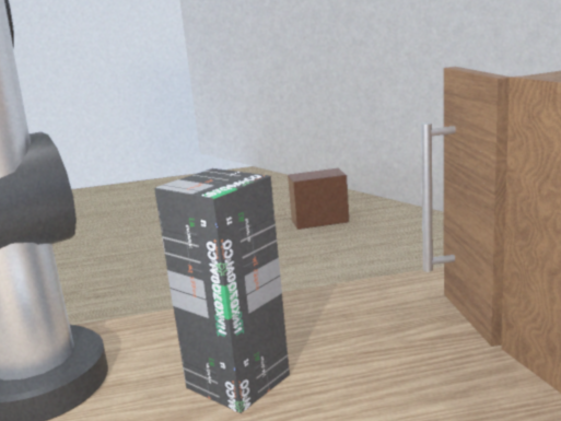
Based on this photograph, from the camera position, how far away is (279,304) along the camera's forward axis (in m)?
0.570

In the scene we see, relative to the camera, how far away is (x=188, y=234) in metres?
0.518

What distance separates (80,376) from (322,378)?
22.9 centimetres

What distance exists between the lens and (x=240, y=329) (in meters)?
0.531

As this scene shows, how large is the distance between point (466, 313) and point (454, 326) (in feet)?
0.066

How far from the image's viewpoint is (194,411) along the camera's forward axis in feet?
1.830

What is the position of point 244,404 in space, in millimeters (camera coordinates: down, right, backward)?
(174, -32, -550)

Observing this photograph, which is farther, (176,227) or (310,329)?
(310,329)

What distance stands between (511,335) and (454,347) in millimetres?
59

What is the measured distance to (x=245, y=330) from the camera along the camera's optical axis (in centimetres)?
53.7

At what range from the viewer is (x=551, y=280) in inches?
20.55

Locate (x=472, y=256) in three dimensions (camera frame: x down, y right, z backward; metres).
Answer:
(0.047, 0.198, -0.629)

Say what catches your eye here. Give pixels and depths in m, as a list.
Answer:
- box [225,283]: 0.509 m

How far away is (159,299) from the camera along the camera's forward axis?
287.9 centimetres

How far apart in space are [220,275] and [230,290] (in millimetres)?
17

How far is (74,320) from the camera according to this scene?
8.988 feet
